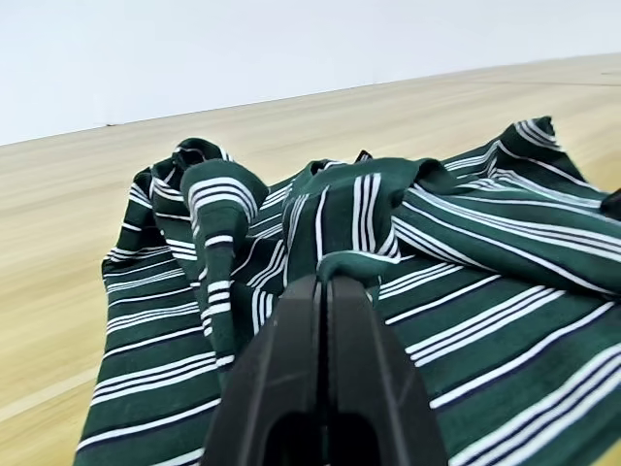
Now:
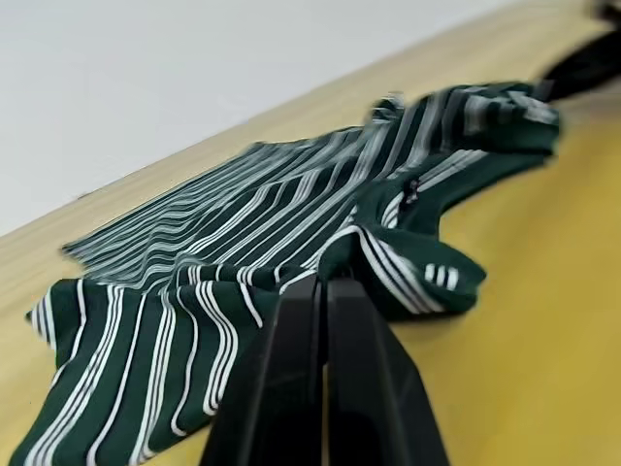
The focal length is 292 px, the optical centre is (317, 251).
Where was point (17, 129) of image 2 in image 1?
[58, 48]
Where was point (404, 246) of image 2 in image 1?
moved
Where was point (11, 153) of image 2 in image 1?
[45, 69]
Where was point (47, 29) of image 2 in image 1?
out of view
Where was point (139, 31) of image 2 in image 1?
out of view
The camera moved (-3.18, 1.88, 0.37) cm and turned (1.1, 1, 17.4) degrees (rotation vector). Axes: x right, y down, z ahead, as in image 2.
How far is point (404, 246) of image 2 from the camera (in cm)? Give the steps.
Match in image 1: it moved, so can't triangulate
Depth ≈ 10.8 cm
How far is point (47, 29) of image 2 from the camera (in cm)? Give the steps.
Match in image 1: out of view, so can't triangulate
Depth ≈ 48.3 cm
